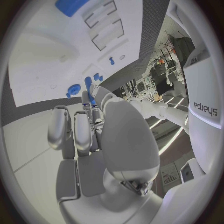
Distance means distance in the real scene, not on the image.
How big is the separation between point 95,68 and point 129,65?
0.20 metres

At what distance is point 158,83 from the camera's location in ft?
6.28

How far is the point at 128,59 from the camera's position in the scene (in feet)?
0.75

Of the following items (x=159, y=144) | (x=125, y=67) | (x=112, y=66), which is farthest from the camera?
(x=159, y=144)

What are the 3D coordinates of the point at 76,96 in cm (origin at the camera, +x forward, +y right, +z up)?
(35.2, -20.3, 7.3)

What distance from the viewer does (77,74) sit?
0.18 metres

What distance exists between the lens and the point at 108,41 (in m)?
0.12

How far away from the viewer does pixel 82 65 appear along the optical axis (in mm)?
158

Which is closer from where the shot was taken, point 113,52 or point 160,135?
point 113,52

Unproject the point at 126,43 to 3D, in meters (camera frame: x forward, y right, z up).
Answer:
(0.141, 0.049, 0.165)

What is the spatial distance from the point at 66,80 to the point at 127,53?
0.23m

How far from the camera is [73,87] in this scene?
22.3cm

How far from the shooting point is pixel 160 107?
39.1cm

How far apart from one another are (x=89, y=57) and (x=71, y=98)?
0.26 metres

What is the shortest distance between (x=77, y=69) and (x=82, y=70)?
1.9cm

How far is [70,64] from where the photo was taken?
12.9 cm

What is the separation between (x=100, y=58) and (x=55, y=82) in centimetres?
15.6

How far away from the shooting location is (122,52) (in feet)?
0.58

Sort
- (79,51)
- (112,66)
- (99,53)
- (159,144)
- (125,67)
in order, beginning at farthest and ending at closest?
(159,144) → (125,67) → (112,66) → (99,53) → (79,51)

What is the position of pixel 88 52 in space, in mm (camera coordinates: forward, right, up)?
(130, -54, 121)

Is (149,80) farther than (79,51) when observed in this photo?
Yes

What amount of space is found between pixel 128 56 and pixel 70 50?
208mm

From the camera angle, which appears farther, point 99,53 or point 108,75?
point 108,75
